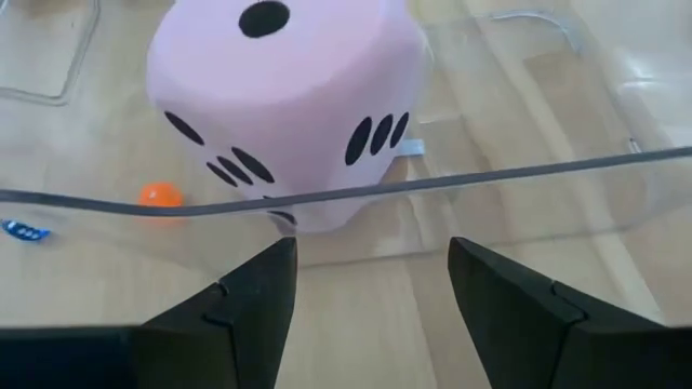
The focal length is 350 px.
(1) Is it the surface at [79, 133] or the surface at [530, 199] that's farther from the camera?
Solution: the surface at [79, 133]
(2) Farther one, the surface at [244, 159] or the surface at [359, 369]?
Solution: the surface at [359, 369]
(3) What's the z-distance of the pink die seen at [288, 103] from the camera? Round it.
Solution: 11 cm
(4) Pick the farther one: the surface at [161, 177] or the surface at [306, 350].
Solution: the surface at [161, 177]
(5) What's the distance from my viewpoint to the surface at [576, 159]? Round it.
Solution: 18 cm
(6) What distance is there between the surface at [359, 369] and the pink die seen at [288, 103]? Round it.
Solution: 11 cm
